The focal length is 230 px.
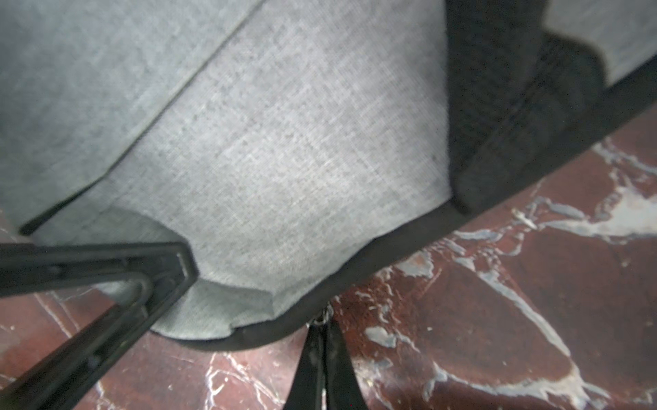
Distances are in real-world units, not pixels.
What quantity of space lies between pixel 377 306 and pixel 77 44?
0.407ft

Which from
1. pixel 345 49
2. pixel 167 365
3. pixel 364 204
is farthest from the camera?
pixel 167 365

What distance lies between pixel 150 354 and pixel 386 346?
110 millimetres

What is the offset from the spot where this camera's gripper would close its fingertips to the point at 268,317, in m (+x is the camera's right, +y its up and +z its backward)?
(-0.022, 0.009, 0.005)

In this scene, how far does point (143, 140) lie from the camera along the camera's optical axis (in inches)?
2.67

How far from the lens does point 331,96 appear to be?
6.5cm

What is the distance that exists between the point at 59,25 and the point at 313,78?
0.070 metres

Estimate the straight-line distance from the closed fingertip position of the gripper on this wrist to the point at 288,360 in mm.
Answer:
22

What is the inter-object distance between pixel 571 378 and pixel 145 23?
180 mm

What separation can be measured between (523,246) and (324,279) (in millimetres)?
75

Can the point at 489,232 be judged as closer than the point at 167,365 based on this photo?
Yes

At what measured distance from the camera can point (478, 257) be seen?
8.8cm

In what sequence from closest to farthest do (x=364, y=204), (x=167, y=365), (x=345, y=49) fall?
(x=345, y=49) → (x=364, y=204) → (x=167, y=365)

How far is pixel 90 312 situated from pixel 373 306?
0.441 ft

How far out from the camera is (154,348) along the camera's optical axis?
0.109m

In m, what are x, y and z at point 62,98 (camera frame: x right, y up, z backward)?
(-0.074, 0.028, -0.066)

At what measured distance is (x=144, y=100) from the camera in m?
0.065

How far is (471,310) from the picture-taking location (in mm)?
90

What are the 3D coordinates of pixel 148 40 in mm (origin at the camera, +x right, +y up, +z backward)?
(-47, 40, -61)

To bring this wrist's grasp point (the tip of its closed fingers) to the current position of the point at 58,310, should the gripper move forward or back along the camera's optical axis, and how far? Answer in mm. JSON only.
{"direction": "forward", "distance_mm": 18}

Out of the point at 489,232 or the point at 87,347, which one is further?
the point at 489,232

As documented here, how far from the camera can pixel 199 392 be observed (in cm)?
10.8

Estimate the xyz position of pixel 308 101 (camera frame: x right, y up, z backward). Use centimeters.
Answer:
(-0.4, 2.7, -6.5)

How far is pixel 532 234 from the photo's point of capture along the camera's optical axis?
8.5cm

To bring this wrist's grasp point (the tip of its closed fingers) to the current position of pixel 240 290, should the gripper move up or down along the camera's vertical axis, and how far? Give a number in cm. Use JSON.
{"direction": "up", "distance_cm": 1.8}

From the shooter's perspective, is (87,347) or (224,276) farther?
(224,276)

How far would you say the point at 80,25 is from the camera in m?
0.062
